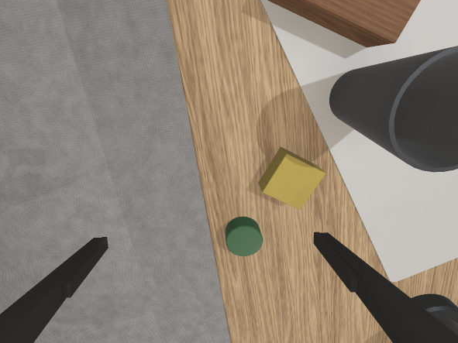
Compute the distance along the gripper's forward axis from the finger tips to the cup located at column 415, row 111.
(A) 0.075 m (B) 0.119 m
(B)
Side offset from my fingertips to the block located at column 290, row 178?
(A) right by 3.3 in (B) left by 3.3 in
(A)
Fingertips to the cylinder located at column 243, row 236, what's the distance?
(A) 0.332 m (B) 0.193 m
(B)
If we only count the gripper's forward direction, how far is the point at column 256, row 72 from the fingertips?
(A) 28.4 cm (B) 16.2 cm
(B)
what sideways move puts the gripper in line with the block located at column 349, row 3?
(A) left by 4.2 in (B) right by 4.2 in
(B)
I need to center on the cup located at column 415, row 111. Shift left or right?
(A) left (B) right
(B)
